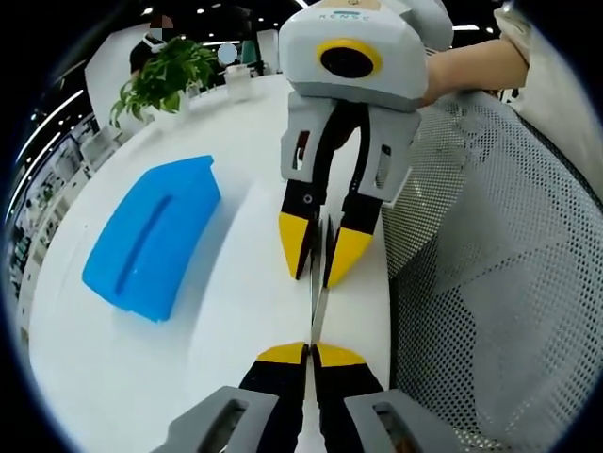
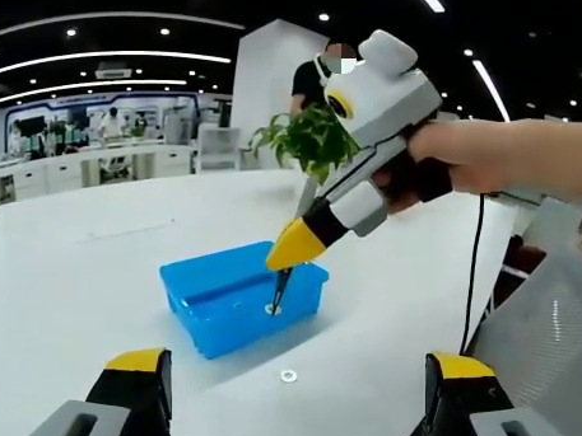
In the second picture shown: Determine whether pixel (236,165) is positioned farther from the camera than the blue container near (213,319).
yes
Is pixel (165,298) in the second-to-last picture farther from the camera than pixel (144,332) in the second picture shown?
no
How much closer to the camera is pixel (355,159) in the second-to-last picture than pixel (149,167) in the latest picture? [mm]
2325 millimeters
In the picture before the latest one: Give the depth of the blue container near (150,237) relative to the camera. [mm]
180 millimeters
